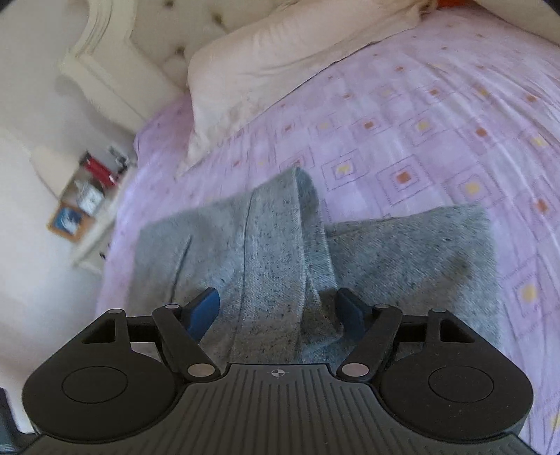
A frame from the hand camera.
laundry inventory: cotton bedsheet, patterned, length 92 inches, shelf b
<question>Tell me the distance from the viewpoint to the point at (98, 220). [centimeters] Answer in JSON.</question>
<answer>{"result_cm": 75.3}</answer>
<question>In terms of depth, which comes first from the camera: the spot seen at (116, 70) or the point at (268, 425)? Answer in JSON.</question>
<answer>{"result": "point at (268, 425)"}</answer>
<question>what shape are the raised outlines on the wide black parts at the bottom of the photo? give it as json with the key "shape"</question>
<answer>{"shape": "circle"}</answer>
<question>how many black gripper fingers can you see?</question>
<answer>two of them</answer>
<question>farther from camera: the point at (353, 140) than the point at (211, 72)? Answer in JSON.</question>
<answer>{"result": false}</answer>
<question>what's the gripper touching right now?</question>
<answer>a grey piece of clothing</answer>
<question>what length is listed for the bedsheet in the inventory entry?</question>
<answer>the bedsheet is listed as 92 inches long.</answer>
